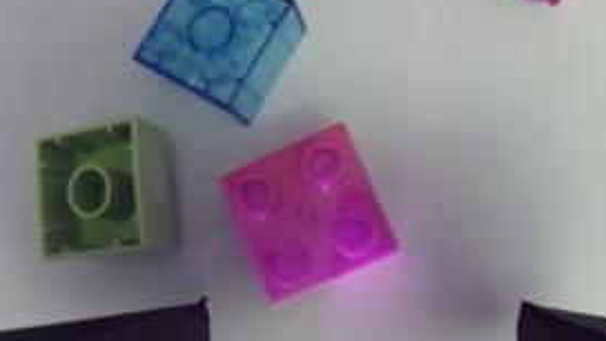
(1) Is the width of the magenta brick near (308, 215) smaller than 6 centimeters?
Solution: yep
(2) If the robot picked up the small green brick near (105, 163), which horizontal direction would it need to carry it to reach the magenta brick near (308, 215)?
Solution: right
